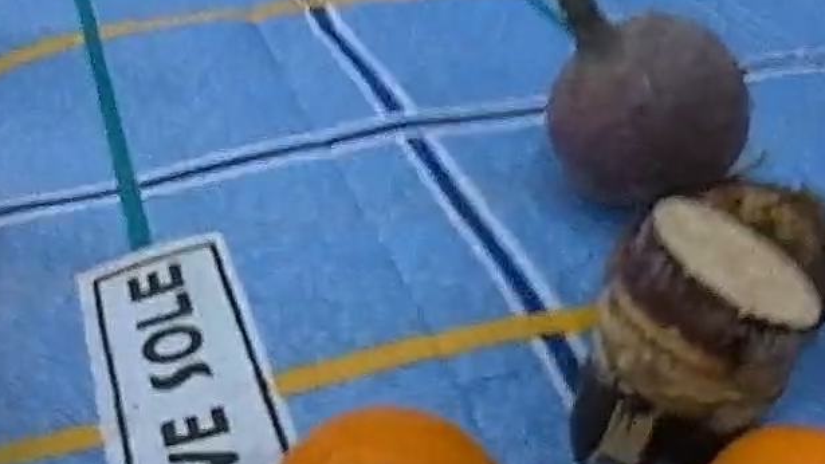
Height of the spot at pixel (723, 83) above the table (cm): 3.7
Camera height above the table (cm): 12.9
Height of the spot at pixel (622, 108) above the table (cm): 3.2
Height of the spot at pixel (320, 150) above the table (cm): 0.0
